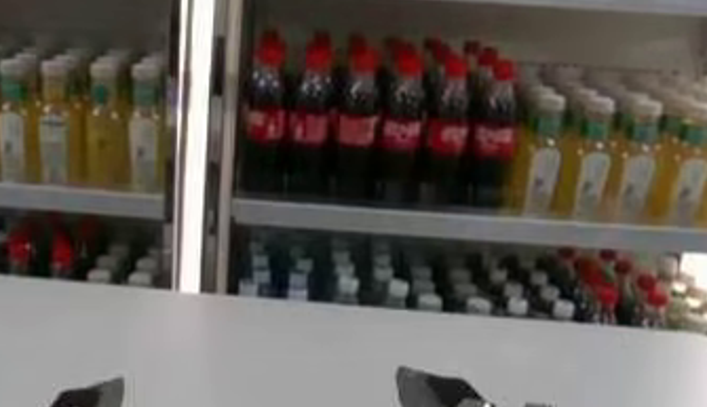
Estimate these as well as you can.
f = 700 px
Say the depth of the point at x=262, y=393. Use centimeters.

44.1 centimeters

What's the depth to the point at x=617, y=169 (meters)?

1.135 meters

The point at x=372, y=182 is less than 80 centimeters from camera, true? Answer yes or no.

no

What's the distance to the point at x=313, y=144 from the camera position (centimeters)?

109.5 centimeters

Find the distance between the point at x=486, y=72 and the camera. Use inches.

44.4 inches

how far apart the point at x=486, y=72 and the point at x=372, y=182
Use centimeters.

24.0 centimeters

